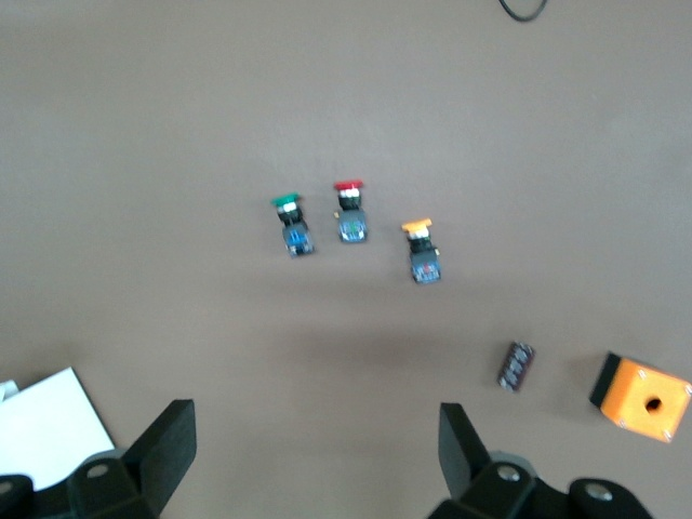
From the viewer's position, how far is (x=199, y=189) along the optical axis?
56.9 cm

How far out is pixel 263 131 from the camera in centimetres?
55.6

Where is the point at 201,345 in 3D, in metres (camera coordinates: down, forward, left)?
(0.121, 0.597, 0.210)

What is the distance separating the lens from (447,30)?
53.0 centimetres

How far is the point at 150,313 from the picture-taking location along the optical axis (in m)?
0.594

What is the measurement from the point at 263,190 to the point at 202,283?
15.6cm

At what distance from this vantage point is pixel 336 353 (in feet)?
1.936

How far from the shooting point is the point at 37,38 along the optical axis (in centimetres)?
55.3

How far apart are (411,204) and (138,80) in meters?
0.400

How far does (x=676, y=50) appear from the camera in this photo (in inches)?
20.51

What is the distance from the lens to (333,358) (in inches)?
23.27

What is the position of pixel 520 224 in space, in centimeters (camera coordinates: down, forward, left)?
(-4.9, 55.7, -22.9)

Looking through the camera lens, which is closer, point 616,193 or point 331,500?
point 616,193

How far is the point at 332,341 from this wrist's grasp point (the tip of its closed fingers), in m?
0.428

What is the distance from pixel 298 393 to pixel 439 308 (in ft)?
0.765

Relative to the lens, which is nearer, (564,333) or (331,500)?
(564,333)

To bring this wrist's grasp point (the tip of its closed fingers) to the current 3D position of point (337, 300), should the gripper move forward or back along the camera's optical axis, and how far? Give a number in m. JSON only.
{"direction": "forward", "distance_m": 0.417}

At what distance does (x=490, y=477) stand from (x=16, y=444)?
23.46 inches

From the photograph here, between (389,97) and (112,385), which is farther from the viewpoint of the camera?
(112,385)

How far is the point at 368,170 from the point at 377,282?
0.152 m

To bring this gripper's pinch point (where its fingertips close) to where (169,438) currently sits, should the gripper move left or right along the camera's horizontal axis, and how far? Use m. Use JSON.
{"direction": "left", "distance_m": 0.044}

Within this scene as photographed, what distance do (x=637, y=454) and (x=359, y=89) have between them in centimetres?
64.0

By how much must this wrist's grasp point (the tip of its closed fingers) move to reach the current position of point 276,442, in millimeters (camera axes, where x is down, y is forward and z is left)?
(207, 447, 95)

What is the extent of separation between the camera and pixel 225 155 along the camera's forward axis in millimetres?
562

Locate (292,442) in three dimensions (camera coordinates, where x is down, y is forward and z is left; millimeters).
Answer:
(266, 610, 82)
